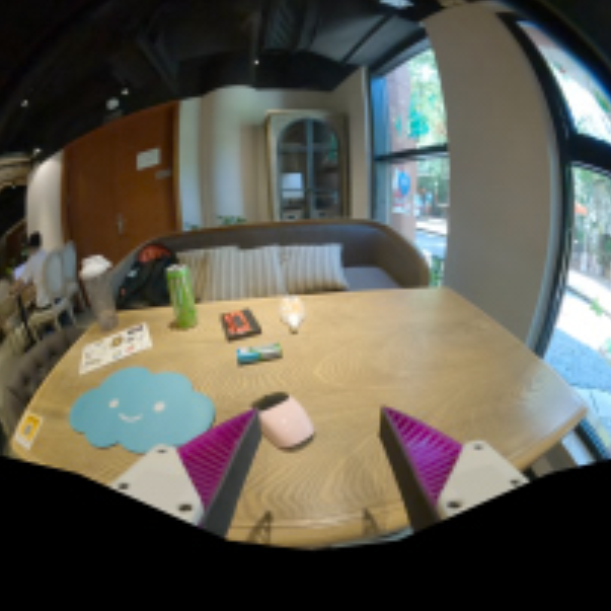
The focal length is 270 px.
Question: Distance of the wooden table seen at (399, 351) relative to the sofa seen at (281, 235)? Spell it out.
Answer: one hundred thirty centimetres

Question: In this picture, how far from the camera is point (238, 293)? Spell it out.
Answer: one hundred thirty-one centimetres

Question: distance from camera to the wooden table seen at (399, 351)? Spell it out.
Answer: fifty centimetres

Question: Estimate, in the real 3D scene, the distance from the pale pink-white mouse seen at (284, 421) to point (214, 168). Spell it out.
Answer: three hundred centimetres

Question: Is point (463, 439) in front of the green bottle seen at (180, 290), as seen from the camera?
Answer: yes

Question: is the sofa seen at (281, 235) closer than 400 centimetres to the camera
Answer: yes

